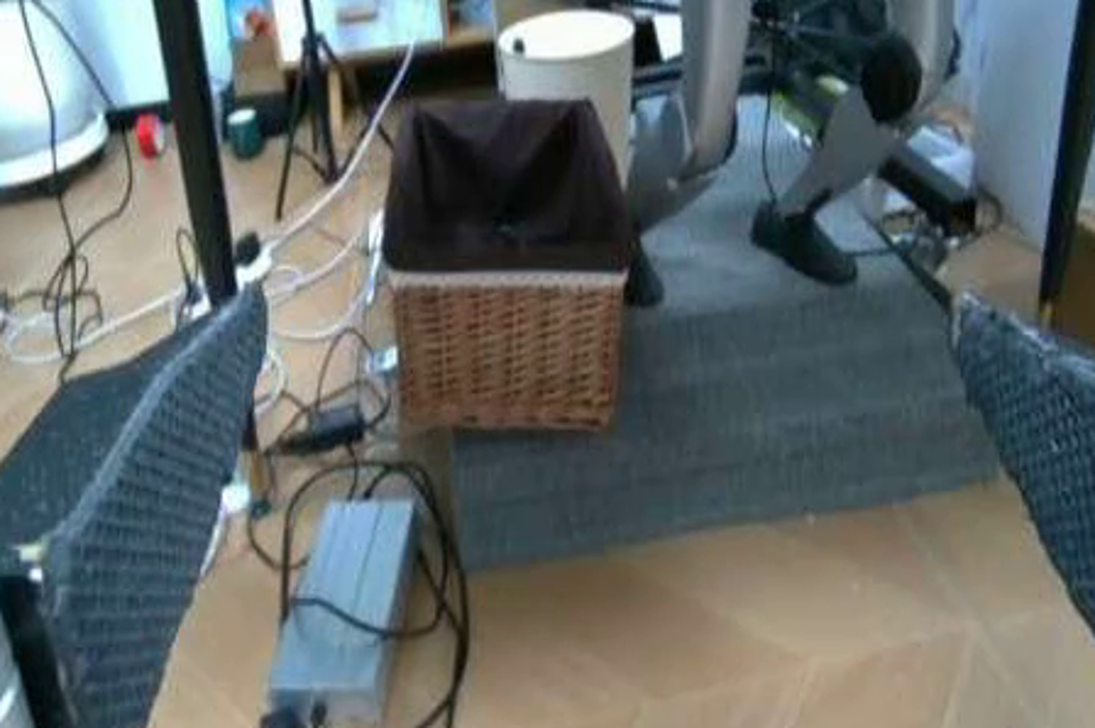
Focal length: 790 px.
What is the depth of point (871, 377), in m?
1.123
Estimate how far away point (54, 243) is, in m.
2.018
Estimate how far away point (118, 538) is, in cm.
8.0
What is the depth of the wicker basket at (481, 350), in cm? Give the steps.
Physical size ≈ 29.1 cm
Edges: (399, 350), (619, 350)
Size in the image = 619 − 399 = 220 px
Distance = focal length × physical size ÷ size in the image = 790 × 29.1 ÷ 220 = 104.5 cm
